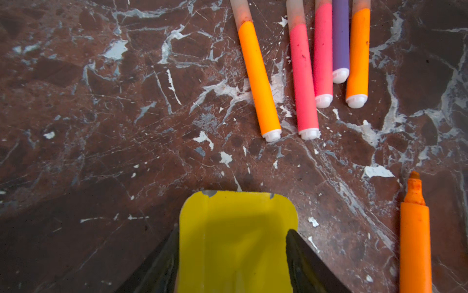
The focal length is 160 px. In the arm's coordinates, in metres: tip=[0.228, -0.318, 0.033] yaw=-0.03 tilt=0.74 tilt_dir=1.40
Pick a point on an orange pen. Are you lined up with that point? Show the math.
Orange pen: pixel (265, 108)
Spot straight below the gripper: (227, 231)
Error right in the picture ~ 0.028 m
Error up in the picture ~ 0.085 m
Picture right, in the arm's axes = (cos(yaw), sin(yaw)) = (cos(-0.03), sin(-0.03)) = (1.000, -0.030)
Picture up, in the arm's axes = (-sin(yaw), cos(yaw)) = (0.030, 1.000)
Move = error right * picture right + error up * picture up = 0.028 * (1.000, -0.030) + 0.085 * (0.030, 1.000) = (0.031, 0.084) m
Target = tip + move = (0.228, -0.318) + (0.031, 0.084) = (0.259, -0.234) m
Distance to move = sqrt(0.031**2 + 0.084**2) = 0.090 m
Lined up (within 0.02 m)? 0.090 >= 0.02, so no
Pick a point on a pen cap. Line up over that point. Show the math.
Pen cap: pixel (242, 18)
Spot straight below the gripper: (227, 231)
Error right in the picture ~ 0.012 m
Error up in the picture ~ 0.163 m
Picture right, in the arm's axes = (cos(yaw), sin(yaw)) = (cos(-0.03), sin(-0.03)) = (1.000, -0.030)
Picture up, in the arm's axes = (-sin(yaw), cos(yaw)) = (0.030, 1.000)
Move = error right * picture right + error up * picture up = 0.012 * (1.000, -0.030) + 0.163 * (0.030, 1.000) = (0.017, 0.163) m
Target = tip + move = (0.228, -0.318) + (0.017, 0.163) = (0.245, -0.155) m
Distance to move = sqrt(0.017**2 + 0.163**2) = 0.164 m
Already lined up (within 0.02 m)? 0.164 >= 0.02, so no
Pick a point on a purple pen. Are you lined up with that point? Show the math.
Purple pen: pixel (342, 23)
Spot straight below the gripper: (227, 231)
Error right in the picture ~ 0.109 m
Error up in the picture ~ 0.171 m
Picture right, in the arm's axes = (cos(yaw), sin(yaw)) = (cos(-0.03), sin(-0.03)) = (1.000, -0.030)
Picture up, in the arm's axes = (-sin(yaw), cos(yaw)) = (0.030, 1.000)
Move = error right * picture right + error up * picture up = 0.109 * (1.000, -0.030) + 0.171 * (0.030, 1.000) = (0.114, 0.168) m
Target = tip + move = (0.228, -0.318) + (0.114, 0.168) = (0.342, -0.150) m
Distance to move = sqrt(0.114**2 + 0.168**2) = 0.203 m
Lined up (within 0.02 m)? 0.203 >= 0.02, so no
